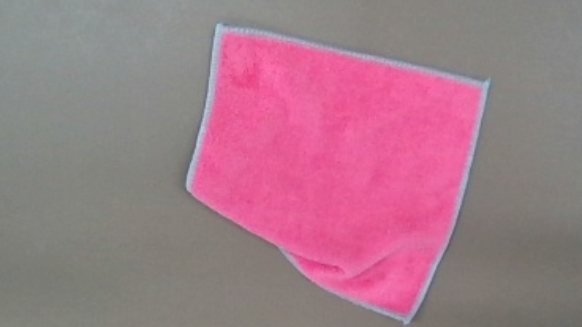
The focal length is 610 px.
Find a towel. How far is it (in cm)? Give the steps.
Pixel: (336, 152)
Edge pixels: (196, 146), (460, 204)
Size in the image = √((460 - 196)² + (204 - 146)²) = 270 px
Actual size ≈ 24.3 cm
Depth = focal length · actual size / size in the image = 610 · 24.3 / 270 = 54.9 cm
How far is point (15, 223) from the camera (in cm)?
56.8
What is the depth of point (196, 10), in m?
0.527
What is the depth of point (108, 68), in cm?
53.9
